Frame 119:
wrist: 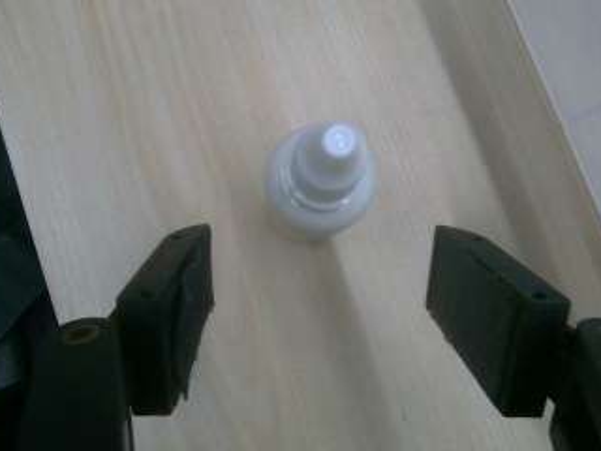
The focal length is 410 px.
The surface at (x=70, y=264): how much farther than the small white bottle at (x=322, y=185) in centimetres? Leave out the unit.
6.2

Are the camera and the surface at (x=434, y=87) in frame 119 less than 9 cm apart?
nope

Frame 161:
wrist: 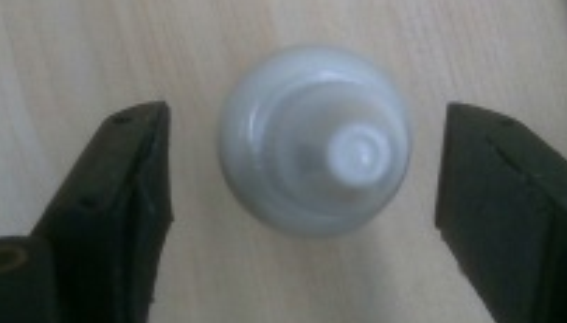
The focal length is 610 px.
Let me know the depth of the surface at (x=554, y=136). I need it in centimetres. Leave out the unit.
14.9

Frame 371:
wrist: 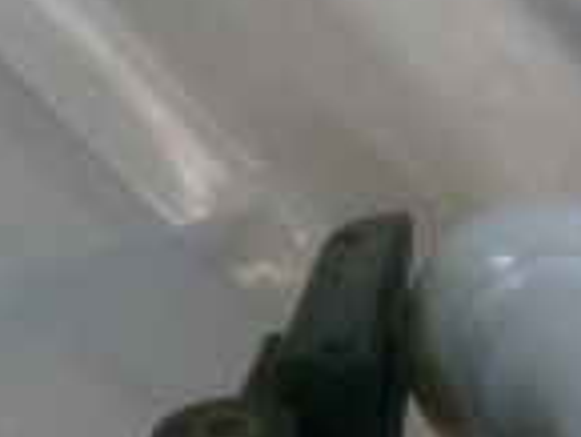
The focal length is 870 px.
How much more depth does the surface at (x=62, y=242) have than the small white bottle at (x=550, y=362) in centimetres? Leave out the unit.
12.4

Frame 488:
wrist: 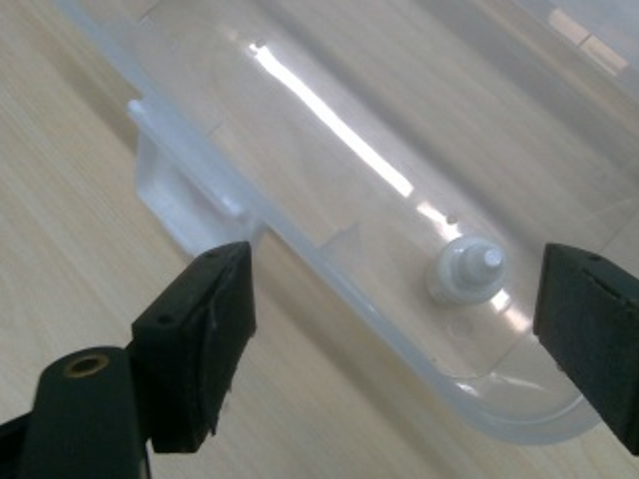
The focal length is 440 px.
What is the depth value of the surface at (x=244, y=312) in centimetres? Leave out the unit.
9.4

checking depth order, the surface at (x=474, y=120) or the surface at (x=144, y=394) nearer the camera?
surface at (x=144, y=394)

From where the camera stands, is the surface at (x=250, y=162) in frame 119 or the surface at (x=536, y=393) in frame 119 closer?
surface at (x=536, y=393) in frame 119

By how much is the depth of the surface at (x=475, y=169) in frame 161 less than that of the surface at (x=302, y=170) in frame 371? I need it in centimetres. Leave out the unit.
9.4

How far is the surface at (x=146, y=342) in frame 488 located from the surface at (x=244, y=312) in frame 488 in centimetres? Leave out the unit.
2.8

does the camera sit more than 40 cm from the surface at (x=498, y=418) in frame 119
nope

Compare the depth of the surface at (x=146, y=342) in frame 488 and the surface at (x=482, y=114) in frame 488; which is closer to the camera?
surface at (x=146, y=342) in frame 488

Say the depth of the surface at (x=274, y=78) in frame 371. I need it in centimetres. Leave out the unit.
18.5

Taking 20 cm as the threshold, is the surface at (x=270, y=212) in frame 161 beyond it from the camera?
nope

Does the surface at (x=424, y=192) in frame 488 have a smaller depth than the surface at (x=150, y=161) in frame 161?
nope

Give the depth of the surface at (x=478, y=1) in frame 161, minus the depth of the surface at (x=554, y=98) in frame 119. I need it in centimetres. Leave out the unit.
-2.5

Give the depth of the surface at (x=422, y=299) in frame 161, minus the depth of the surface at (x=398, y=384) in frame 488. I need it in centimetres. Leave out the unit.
-8.2

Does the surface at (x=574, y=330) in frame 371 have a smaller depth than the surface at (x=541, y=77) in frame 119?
yep

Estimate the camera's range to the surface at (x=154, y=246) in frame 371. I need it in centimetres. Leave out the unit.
19.4

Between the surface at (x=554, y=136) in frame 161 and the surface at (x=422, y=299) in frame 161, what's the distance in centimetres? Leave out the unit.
5.0

